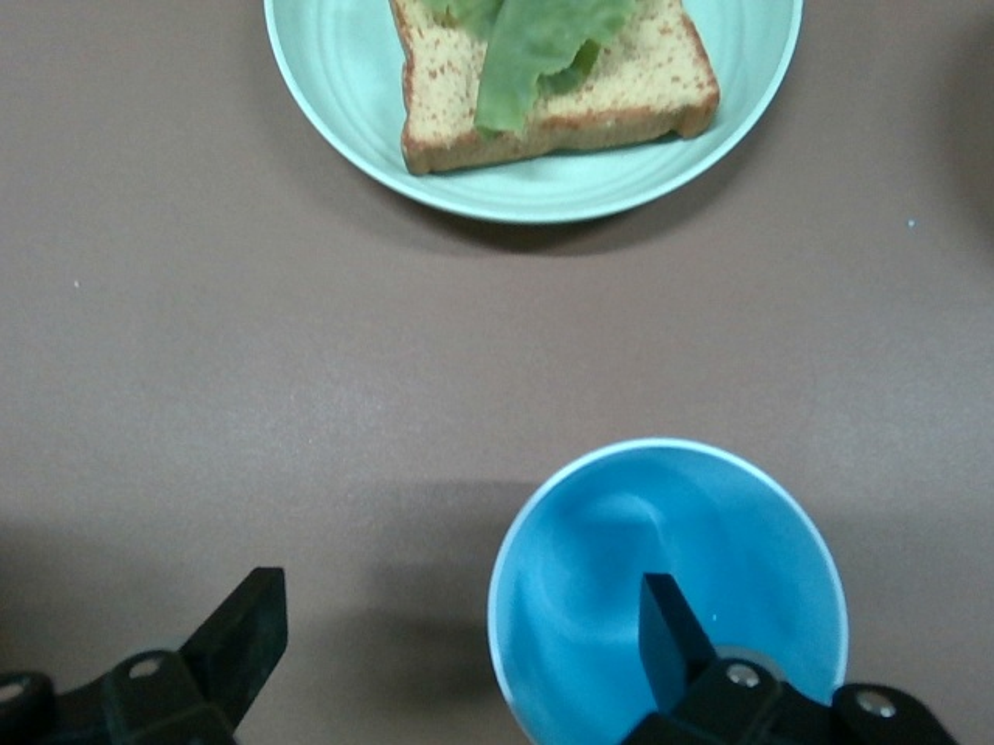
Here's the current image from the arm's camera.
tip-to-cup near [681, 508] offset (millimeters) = 65 right, 21 up, 23 forward
